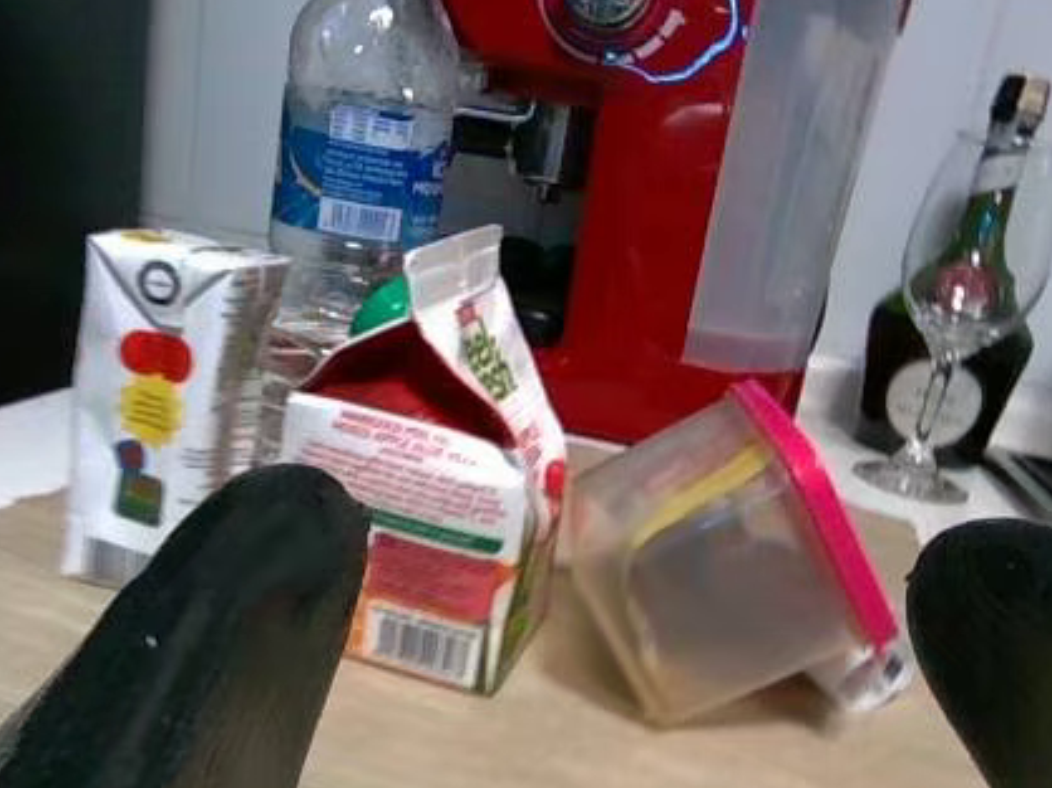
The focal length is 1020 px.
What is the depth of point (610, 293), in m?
0.519
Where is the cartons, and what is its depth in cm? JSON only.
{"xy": [419, 492], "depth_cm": 24.6}
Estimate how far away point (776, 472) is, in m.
0.241
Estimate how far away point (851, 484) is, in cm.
55.1
